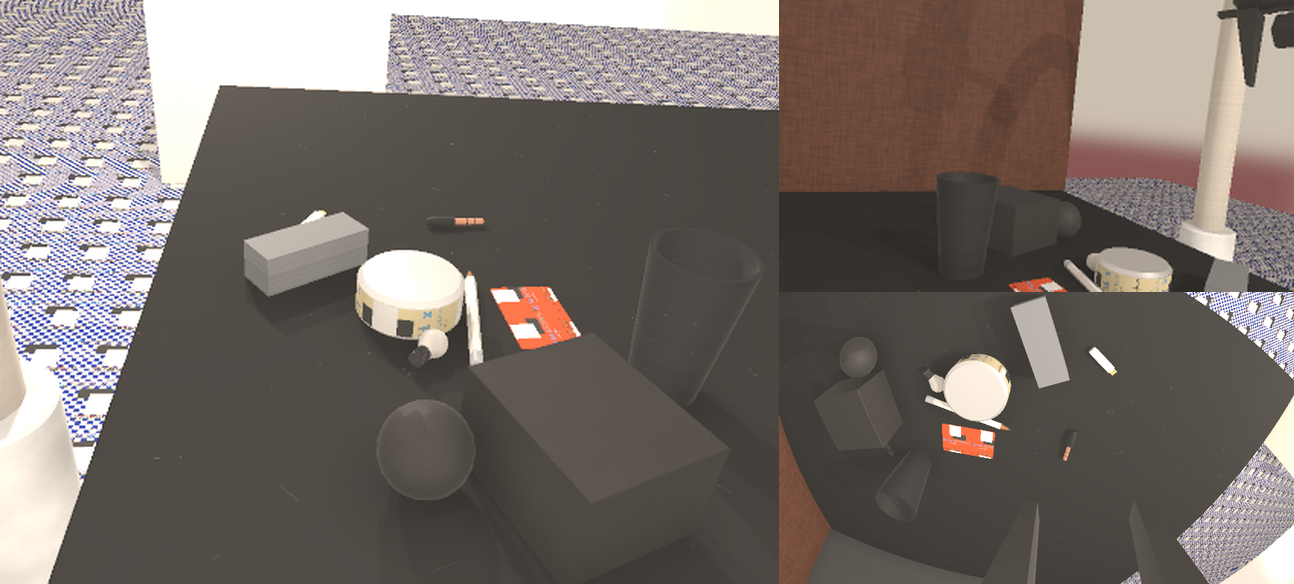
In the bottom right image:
- Tell me how far it is between the bulb at 935,381 and the spot at pixel 959,579. Give it in millimetres. Return JSON.
- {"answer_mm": 678}
- What's the range from the camera to the ball at 858,357? Give it in millimetres. Return JSON.
- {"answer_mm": 249}
- Which one is deeper in the image, the card at 967,440 or the plug at 1101,361? Return JSON.
- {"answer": "card"}
- Give the depth of the block at 1041,341 relative to the camera. Give it in millimetres. Return JSON.
- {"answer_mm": 256}
- How much is the distance from the plug at 1101,361 to the block at 1041,341? Give it in millimetres. Return JSON.
- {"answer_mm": 87}
- Is the bulb at 935,381 at less than 400 mm from the camera? Return JSON.
- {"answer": true}
